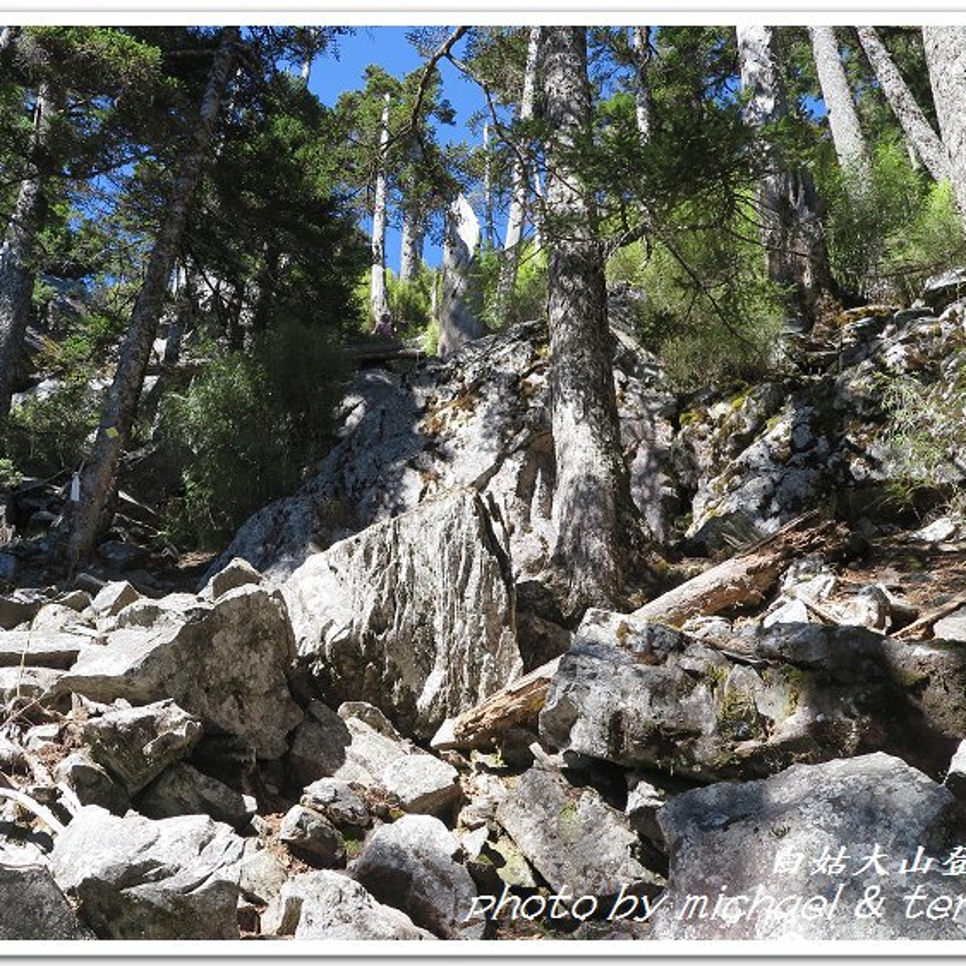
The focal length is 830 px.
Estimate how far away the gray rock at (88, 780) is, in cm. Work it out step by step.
Opposite edges: (64, 758), (122, 815)
Actual span ≈ 36.2 cm
Span in pixels = √((122 - 64)² + (815 - 758)²) = 81 px
Depth = focal length × actual span / span in pixels = 830 × 36.2 / 81 = 370.9 cm
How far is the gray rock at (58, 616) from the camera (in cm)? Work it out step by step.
Opposite edges: (32, 620), (86, 623)
Actual span ≈ 34.7 cm
Span in pixels = √((86 - 32)² + (623 - 620)²) = 54 px
Depth = focal length × actual span / span in pixels = 830 × 34.7 / 54 = 533.4 cm
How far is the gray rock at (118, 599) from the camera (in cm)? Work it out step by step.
Opposite edges: (93, 613), (132, 586)
Actual span ≈ 31.9 cm
Span in pixels = √((132 - 93)² + (613 - 586)²) = 47 px
Depth = focal length × actual span / span in pixels = 830 × 31.9 / 47 = 563.3 cm
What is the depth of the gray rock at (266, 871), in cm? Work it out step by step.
Opposite edges: (255, 839), (256, 903)
Actual span ≈ 26.3 cm
Span in pixels = √((256 - 255)² + (903 - 839)²) = 64 px
Depth = focal length × actual span / span in pixels = 830 × 26.3 / 64 = 341.1 cm
